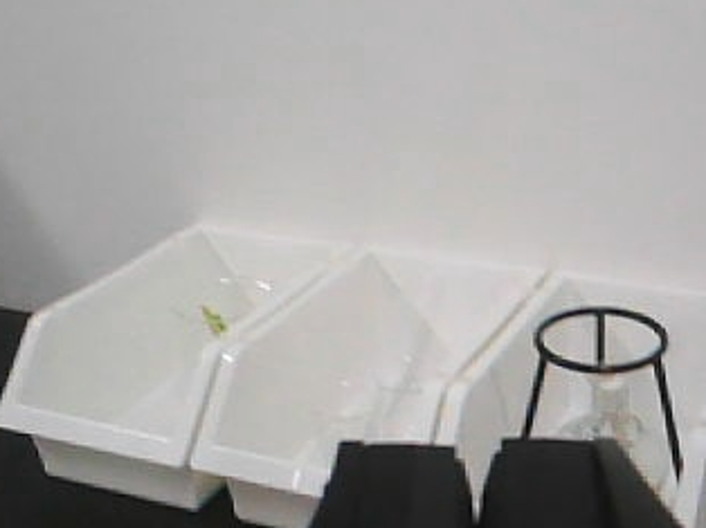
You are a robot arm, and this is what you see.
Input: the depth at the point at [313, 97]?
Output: It's about 84.7 cm away.
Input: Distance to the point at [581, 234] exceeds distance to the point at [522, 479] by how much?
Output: I'd say 67.2 cm.
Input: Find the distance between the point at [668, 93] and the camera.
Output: The point at [668, 93] sits about 70.9 cm away.
